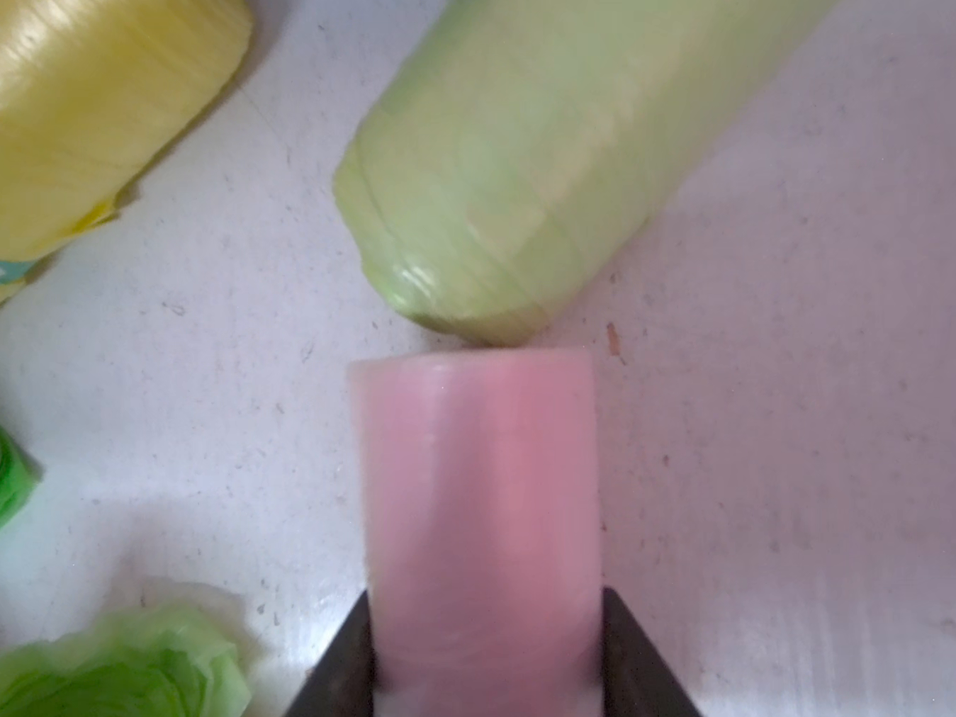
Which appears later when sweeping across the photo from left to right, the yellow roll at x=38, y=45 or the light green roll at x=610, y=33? the light green roll
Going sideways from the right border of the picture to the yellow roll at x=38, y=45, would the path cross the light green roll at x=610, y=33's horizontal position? yes
